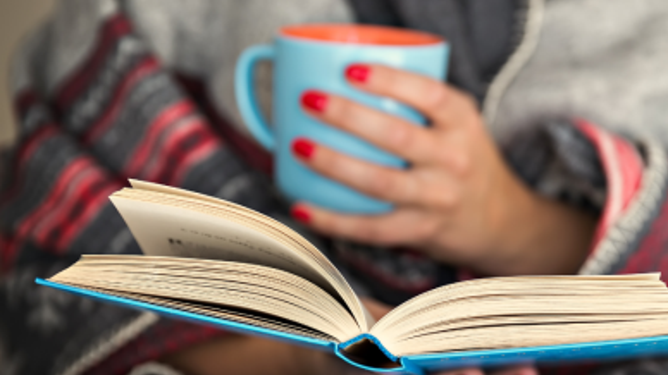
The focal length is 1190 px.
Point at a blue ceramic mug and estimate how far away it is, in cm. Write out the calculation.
Pixel: (327, 76)
Opposite edges: (274, 178), (388, 28)
Size in pixels = √((388 - 274)² + (178 - 28)²) = 188 px
True size ≈ 10.1 cm
Depth = focal length · true size / size in pixels = 1190 · 10.1 / 188 = 63.9 cm
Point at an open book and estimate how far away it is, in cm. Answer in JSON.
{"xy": [333, 319], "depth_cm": 45.2}
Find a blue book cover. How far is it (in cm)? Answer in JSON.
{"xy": [434, 362], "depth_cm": 46.4}
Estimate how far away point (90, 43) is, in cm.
77.1
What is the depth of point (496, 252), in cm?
70.2
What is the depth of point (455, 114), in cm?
65.2
